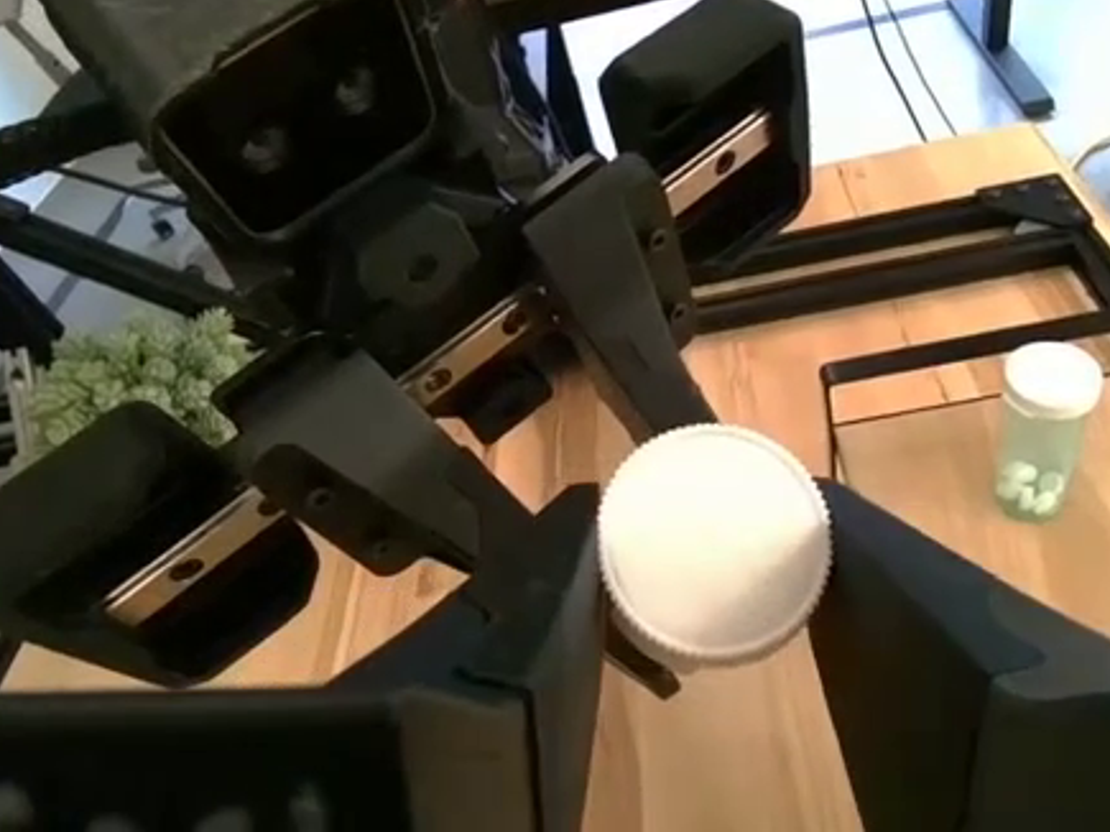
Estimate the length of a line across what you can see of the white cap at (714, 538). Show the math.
True size ≈ 2.7 cm
Edges: (705, 424), (725, 668)
Apparent size = √((725 − 705)² + (668 − 424)²) = 245 px
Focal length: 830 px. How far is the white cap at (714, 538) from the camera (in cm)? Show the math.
Depth = focal length × true size ÷ apparent size = 830 × 2.7 ÷ 245 = 9.1 cm
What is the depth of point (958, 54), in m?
2.511
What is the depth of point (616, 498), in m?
0.093
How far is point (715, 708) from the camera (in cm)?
40.8
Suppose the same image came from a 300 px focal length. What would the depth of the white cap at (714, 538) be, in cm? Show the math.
Depth = focal length × true size ÷ apparent size = 300 × 2.7 ÷ 245 = 3.3 cm
